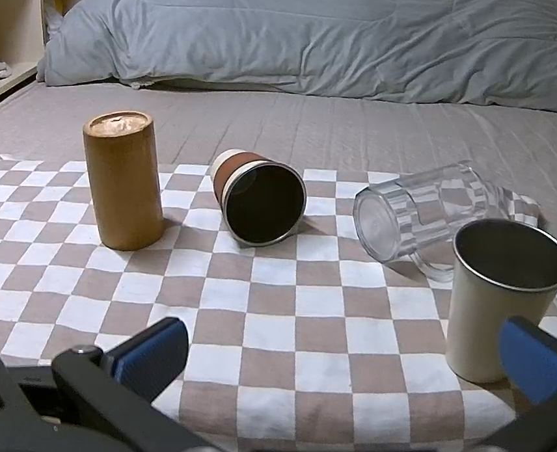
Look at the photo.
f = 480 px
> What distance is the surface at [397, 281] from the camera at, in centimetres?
about 42.6 cm
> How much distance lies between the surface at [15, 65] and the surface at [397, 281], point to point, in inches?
about 47.6 in
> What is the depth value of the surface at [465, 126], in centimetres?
about 96.5 cm
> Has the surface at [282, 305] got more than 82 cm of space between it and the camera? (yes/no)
no
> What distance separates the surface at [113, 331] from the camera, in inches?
about 14.7 in
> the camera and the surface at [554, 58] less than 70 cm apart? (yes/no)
no
